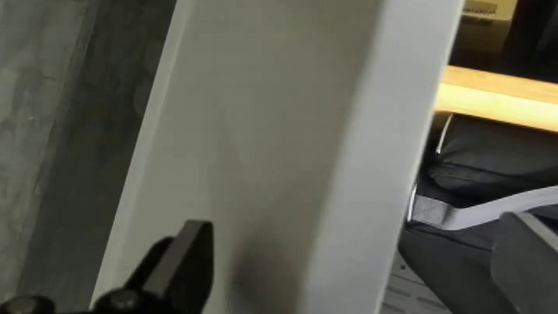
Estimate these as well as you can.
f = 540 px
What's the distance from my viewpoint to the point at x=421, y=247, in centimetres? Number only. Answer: 80.7
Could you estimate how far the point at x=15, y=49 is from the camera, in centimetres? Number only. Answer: 114.1
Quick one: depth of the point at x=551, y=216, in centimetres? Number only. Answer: 73.0
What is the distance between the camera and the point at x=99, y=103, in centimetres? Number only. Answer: 107.3
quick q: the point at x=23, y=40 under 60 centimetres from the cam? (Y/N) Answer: N
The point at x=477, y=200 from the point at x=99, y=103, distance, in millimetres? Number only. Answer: 730
